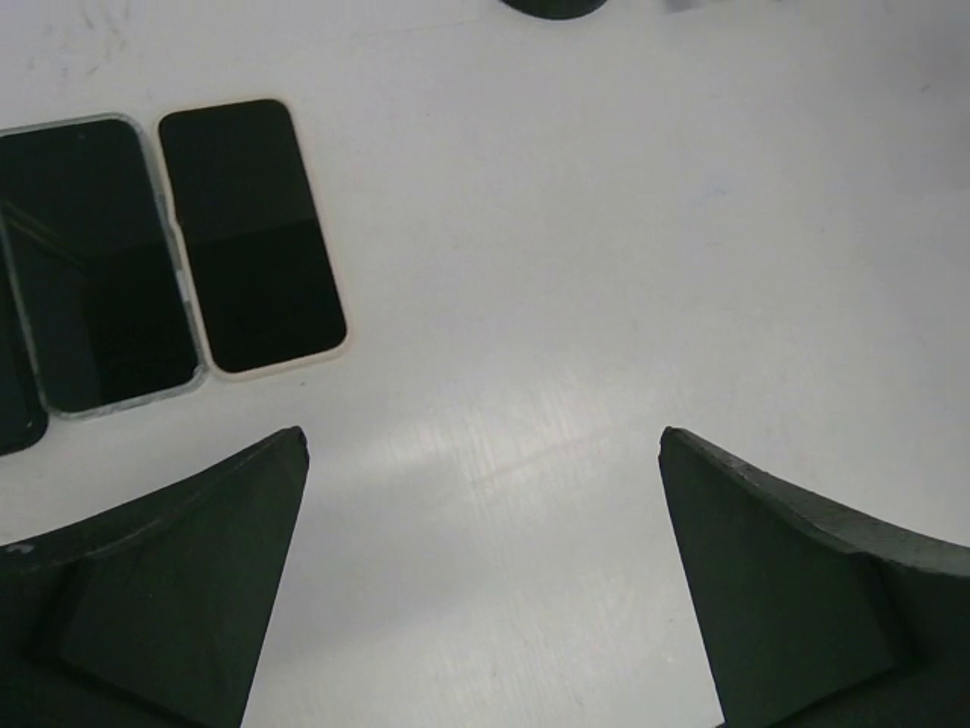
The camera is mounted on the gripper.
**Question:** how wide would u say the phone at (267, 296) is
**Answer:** 6.8 centimeters.

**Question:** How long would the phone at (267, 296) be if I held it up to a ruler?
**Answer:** 14.5 centimeters.

